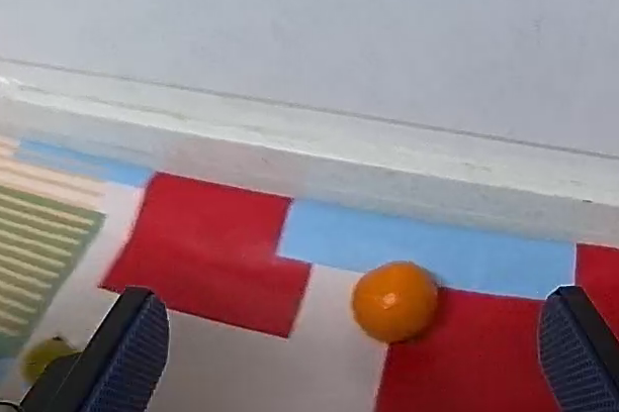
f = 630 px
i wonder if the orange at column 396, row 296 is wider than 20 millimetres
yes

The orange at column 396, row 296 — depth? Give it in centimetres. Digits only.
27.3

